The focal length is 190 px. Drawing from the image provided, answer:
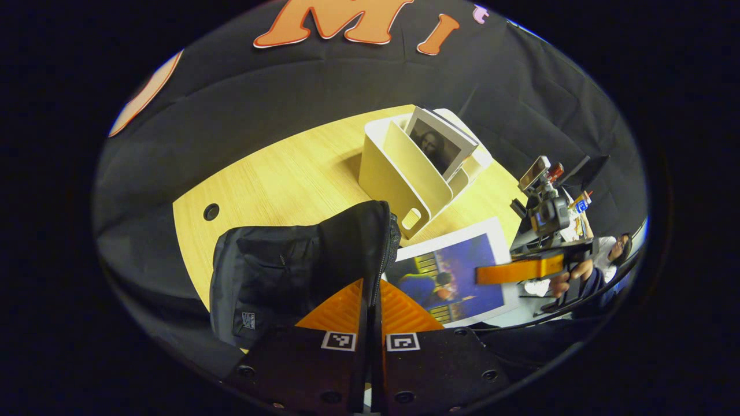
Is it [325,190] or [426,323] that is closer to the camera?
[426,323]

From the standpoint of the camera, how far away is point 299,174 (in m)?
0.50

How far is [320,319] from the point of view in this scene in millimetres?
81

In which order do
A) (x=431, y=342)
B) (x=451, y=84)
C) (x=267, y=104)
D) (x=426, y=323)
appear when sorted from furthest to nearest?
1. (x=451, y=84)
2. (x=267, y=104)
3. (x=426, y=323)
4. (x=431, y=342)

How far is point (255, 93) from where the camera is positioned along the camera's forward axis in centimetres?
30.4

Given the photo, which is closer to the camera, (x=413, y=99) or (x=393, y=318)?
(x=393, y=318)

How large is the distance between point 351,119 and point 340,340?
0.73 meters

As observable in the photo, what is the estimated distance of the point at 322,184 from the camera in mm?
493

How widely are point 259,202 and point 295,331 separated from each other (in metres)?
0.48

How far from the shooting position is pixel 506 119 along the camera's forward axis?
670 millimetres

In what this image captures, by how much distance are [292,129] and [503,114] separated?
1.01 meters

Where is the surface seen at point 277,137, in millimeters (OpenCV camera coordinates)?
(-307, -282, 515)

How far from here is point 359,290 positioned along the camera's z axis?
0.379ft

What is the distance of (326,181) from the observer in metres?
0.50

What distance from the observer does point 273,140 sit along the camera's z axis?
517 mm

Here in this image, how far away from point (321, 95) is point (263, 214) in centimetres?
43.5

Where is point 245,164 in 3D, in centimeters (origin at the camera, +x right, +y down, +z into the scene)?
(-40.2, -17.5, 48.7)

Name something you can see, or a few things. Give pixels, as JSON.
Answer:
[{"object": "bookshelf", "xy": [405, 173]}, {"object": "blue-covered book", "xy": [457, 271]}, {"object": "black schoolbag", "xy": [289, 271]}]
